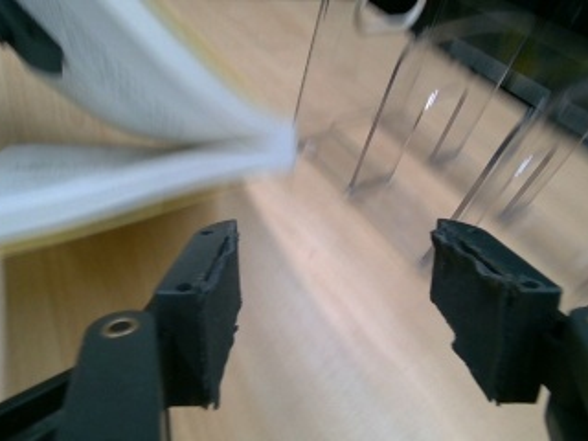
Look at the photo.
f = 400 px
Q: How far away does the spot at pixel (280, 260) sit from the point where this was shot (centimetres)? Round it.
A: 26cm.
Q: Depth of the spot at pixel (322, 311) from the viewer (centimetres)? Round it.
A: 24cm.
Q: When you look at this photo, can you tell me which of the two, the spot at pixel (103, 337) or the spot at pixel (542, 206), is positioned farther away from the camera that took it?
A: The spot at pixel (542, 206).
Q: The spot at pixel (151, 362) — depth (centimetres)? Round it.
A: 6cm.
